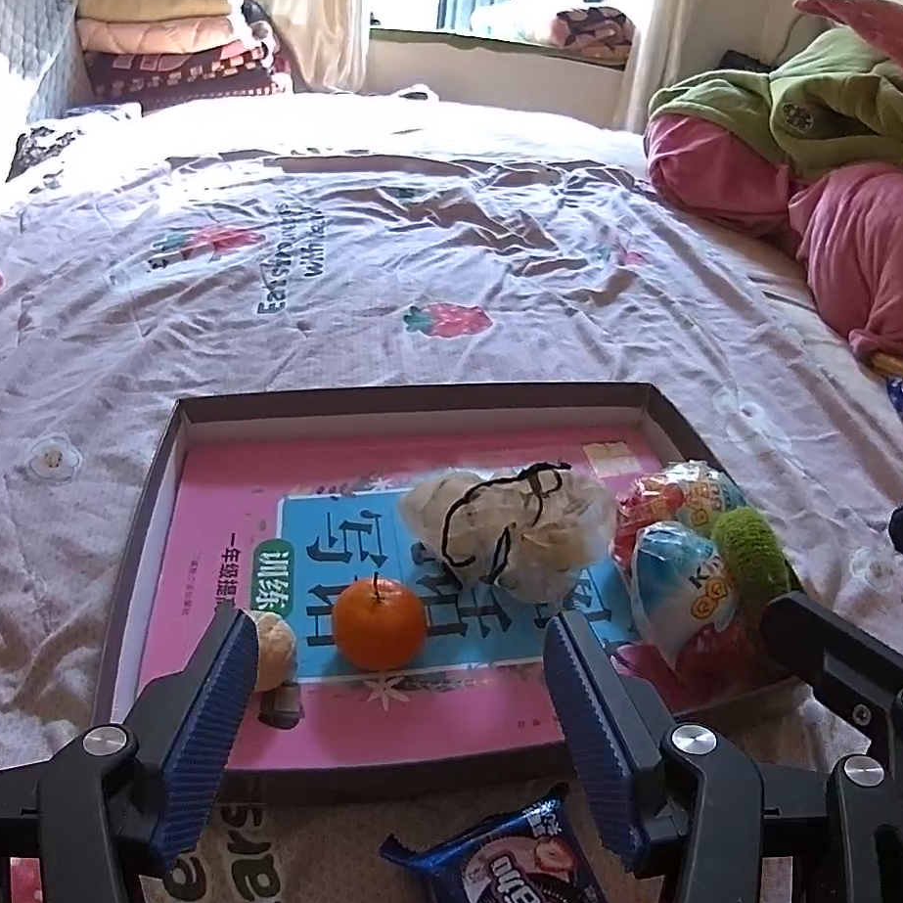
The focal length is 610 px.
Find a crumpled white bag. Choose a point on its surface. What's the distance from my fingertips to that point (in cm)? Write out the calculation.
Where the fingertips would meet: pixel (405, 622), depth ≈ 13.1 cm
Crumpled white bag: pixel (515, 523), depth ≈ 22.5 cm
Forward = object depth − fingertip depth = 22.5 − 13.1 = 9.4 cm
Right of the fingertips ≈ 4.1 cm
Down from the fingertips ≈ -1.2 cm
Total distance = √(forward² + right² + down²) = √(9.4² + 4.1² + (-1.2)²) = 10.3 cm
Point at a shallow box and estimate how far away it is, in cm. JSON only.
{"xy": [417, 406], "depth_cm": 36.2}
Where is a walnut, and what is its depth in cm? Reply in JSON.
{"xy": [275, 651], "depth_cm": 21.8}
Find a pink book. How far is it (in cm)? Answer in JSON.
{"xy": [407, 714], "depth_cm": 22.3}
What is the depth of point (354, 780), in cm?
18.0
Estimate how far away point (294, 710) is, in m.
0.223
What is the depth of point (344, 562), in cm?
28.6
